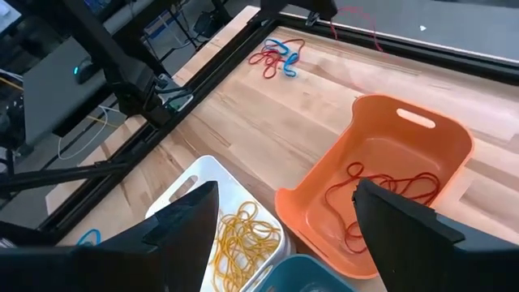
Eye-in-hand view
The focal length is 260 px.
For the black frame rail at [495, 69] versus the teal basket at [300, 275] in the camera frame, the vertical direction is up.
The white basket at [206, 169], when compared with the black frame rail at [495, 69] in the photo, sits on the left.
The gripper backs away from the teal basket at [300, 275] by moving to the left.
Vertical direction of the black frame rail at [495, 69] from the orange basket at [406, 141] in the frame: up
